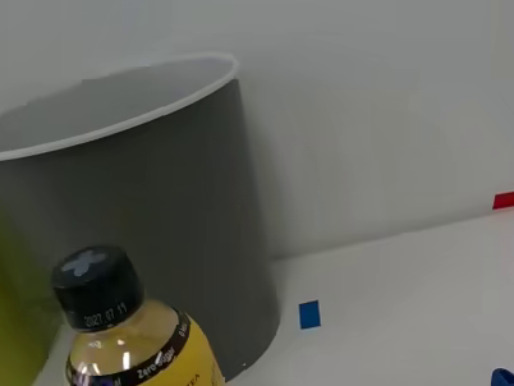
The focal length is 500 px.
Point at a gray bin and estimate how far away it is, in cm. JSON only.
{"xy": [171, 168], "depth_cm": 30.7}
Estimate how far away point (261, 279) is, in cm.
41.5
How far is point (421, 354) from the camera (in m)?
0.399
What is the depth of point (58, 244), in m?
0.322
